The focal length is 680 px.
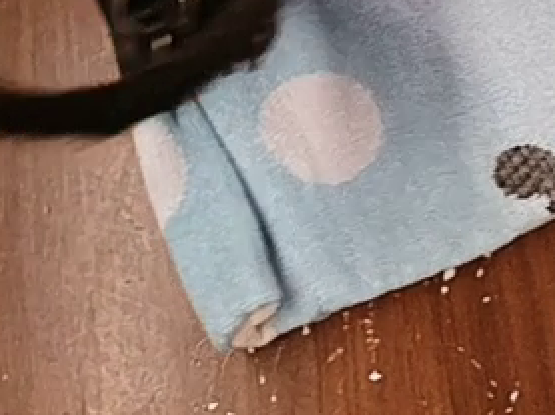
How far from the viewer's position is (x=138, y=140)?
24.9 cm

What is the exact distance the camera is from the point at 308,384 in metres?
0.231

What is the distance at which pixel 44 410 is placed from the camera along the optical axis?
0.779 feet

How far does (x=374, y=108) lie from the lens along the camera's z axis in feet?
0.818

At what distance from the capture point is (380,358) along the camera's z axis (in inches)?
9.11

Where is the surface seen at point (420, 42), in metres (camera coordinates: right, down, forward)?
(0.056, -0.064, 0.256)

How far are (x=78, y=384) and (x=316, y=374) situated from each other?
88mm

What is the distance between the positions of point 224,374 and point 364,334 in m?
0.051

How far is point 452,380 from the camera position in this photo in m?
0.226

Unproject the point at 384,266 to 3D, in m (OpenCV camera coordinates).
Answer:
(0.037, 0.020, 0.230)

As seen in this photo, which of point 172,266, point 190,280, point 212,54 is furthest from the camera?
point 172,266

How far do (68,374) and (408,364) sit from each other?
12.4 cm

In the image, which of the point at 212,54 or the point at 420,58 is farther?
the point at 420,58

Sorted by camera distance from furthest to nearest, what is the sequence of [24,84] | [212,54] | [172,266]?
1. [24,84]
2. [172,266]
3. [212,54]

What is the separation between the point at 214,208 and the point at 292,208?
2.7 centimetres

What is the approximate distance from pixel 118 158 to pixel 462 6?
0.496 ft

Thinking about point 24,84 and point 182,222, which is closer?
point 182,222

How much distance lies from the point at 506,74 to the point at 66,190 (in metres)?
0.178

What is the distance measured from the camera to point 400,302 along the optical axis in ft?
0.774

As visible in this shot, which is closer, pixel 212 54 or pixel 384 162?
pixel 212 54

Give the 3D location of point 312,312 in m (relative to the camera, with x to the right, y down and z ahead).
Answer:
(0.012, 0.035, 0.223)

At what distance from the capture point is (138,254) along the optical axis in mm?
251

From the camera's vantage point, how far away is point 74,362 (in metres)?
0.242
